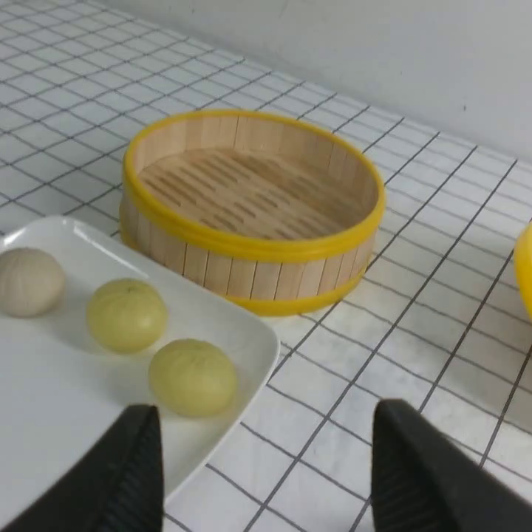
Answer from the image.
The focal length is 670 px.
### How far back from the lens is the off-white bun located at x=26, y=278? Reply in plain English.
Approximately 46.4 cm.

### Planning a pinch grasp on the basket located at x=252, y=205: how wide is it? Reply in plain English.
I'd put it at 20.7 cm.

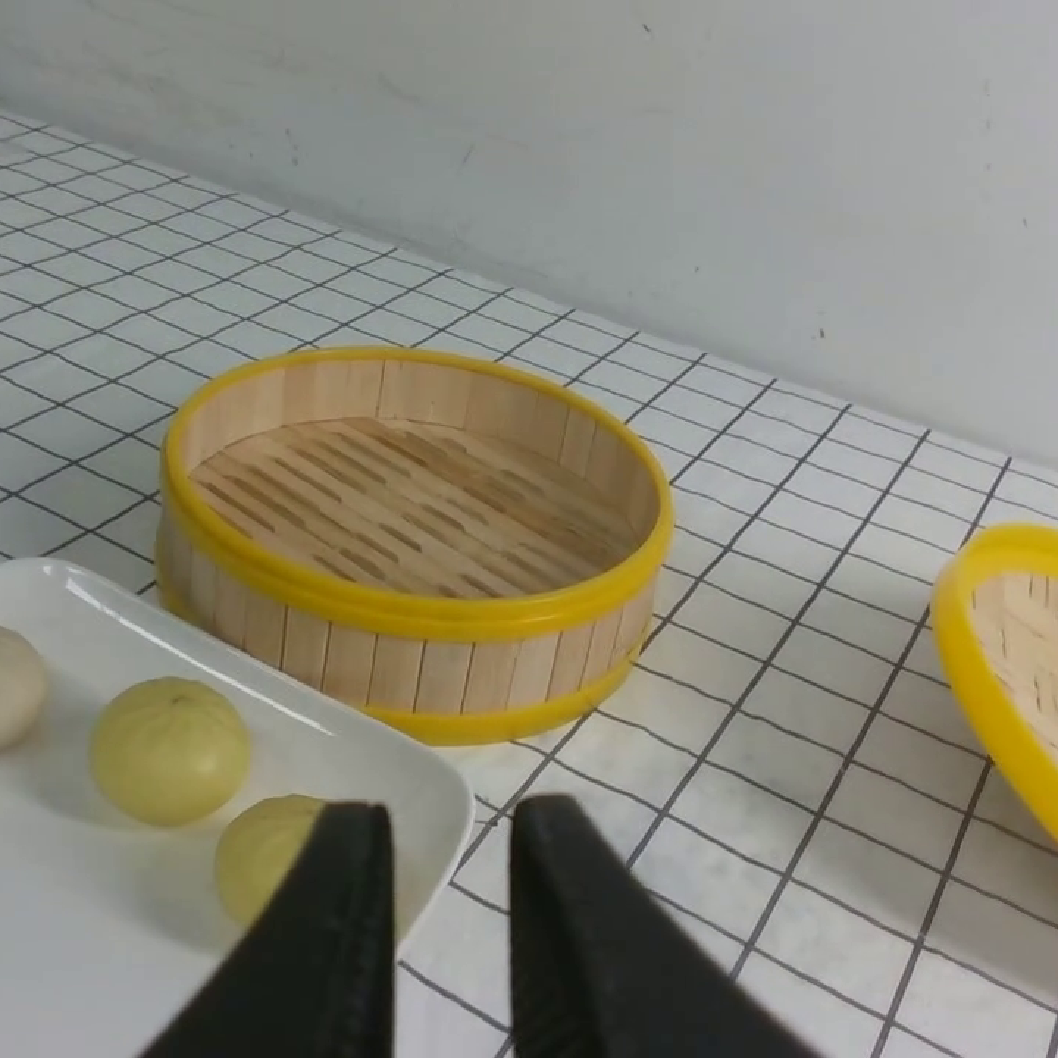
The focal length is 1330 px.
### How far back from the lens is the yellow bun located at x=266, y=835? Reply in plain English.
Approximately 41.4 cm.

